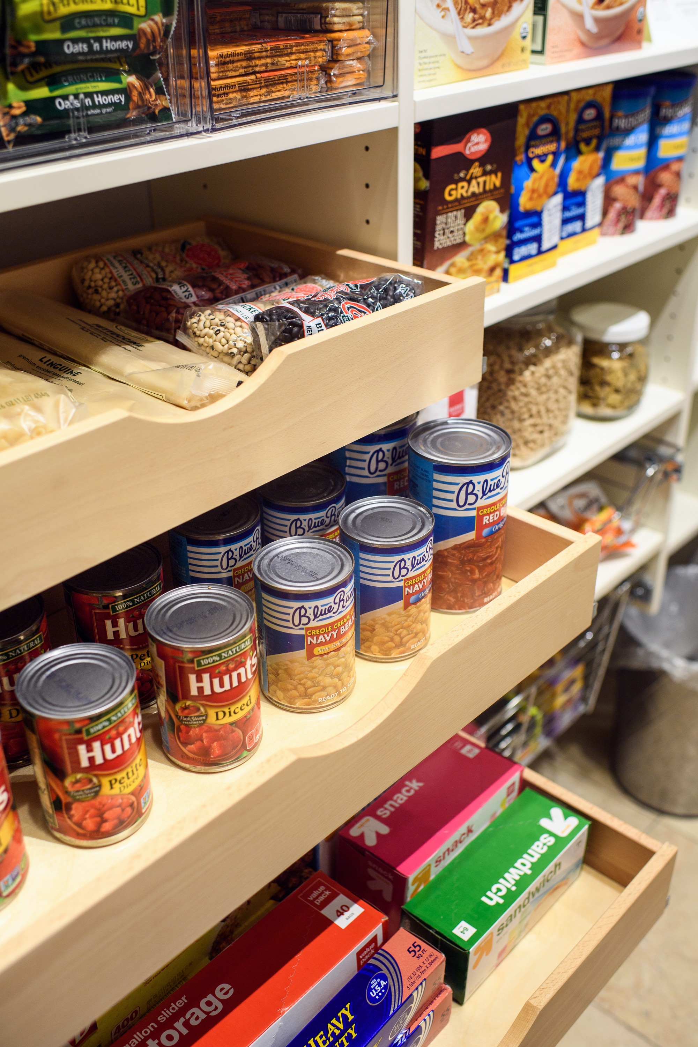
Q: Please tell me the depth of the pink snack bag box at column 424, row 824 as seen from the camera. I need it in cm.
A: 113.7 cm
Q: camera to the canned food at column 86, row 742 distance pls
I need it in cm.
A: 80.0 cm
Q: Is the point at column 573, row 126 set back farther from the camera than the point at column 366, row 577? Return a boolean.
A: true
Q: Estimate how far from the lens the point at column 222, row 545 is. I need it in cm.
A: 93.3 cm
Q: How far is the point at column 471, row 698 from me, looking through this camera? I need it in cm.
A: 96.2 cm
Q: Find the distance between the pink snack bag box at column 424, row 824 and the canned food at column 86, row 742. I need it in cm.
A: 42.0 cm
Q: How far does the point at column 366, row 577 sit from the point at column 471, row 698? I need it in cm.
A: 11.7 cm
